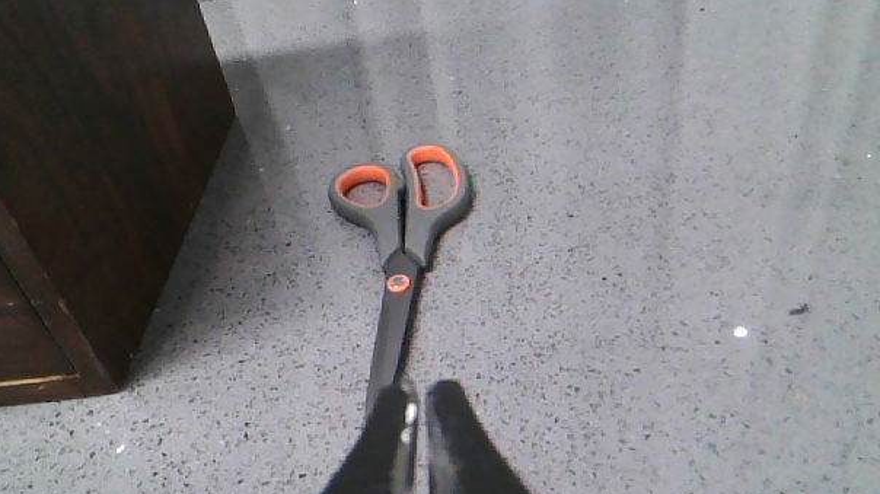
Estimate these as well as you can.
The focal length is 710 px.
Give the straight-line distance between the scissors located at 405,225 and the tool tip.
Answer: 25.5 centimetres
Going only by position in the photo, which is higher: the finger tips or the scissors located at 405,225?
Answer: the scissors located at 405,225
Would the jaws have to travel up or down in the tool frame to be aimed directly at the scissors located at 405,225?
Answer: down
